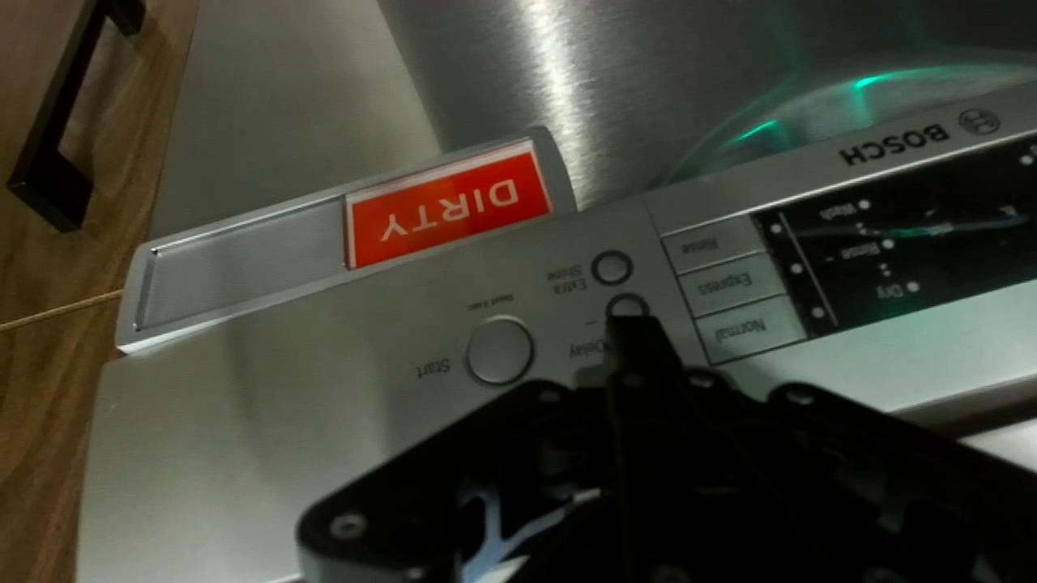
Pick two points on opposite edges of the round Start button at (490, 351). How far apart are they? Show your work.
Physical span: about 2.2 cm
Endpoints: (465, 351), (534, 351)
Span in the image = 534 - 465 = 69 px
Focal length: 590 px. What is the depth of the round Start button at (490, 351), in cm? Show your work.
Distance = focal length * physical span / span in the image = 590 * 2.2 / 69 = 18.8 cm
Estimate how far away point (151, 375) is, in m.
0.208
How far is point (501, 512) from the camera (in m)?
0.114
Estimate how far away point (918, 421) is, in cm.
16.6
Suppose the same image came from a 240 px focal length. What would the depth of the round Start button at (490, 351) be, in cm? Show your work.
Distance = focal length * physical span / span in the image = 240 * 2.2 / 69 = 7.7 cm
